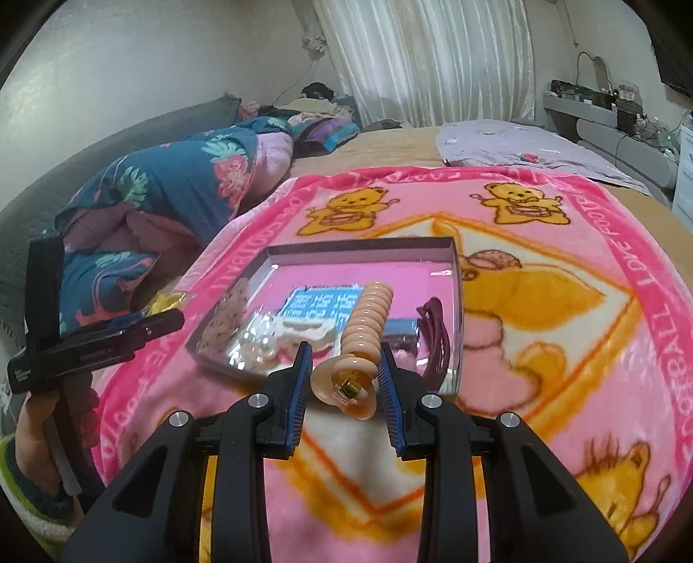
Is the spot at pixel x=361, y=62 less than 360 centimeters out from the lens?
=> yep
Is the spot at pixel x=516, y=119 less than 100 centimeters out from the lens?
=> nope
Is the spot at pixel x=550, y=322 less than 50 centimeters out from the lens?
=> yep
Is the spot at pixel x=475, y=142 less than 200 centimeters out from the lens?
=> yep
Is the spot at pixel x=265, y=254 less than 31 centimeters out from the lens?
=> nope
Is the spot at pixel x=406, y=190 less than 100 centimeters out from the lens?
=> yep
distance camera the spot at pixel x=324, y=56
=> It's roughly 195.7 centimeters from the lens.
